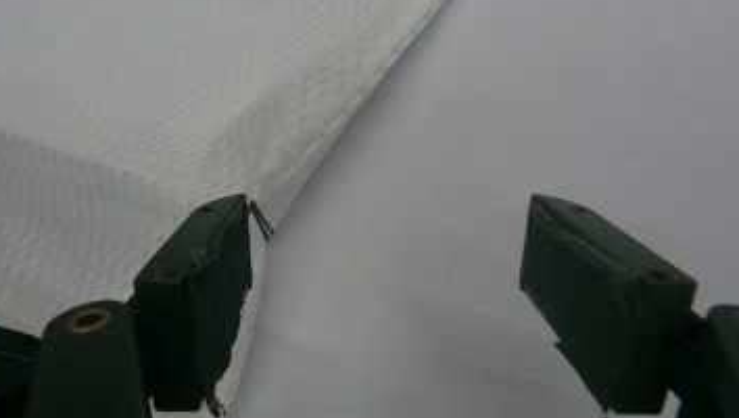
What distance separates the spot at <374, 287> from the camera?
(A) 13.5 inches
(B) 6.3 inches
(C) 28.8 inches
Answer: B
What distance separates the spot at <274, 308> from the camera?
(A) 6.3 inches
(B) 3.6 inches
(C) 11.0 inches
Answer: A
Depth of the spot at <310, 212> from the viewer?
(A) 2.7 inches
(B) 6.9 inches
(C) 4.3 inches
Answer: B
